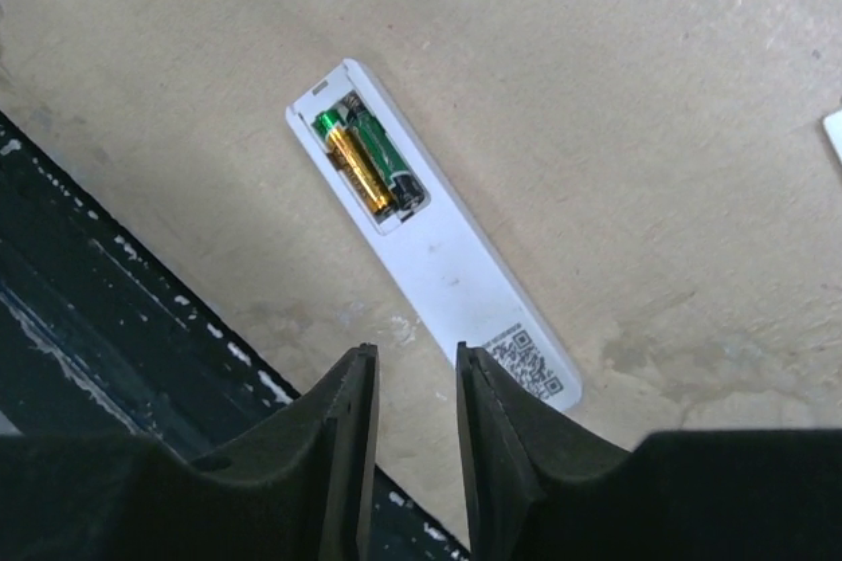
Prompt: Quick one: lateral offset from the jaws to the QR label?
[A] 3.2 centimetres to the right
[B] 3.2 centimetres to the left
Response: A

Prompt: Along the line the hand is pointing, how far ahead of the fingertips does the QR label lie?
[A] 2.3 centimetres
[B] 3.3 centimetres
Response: B

